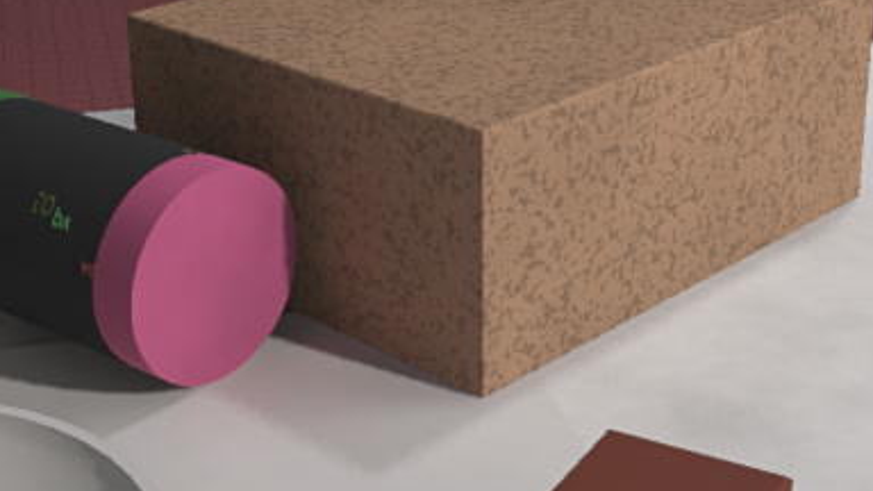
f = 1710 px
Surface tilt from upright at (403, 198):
0°
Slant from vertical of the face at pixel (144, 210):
53°
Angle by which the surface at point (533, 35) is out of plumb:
90°
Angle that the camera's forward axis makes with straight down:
65°
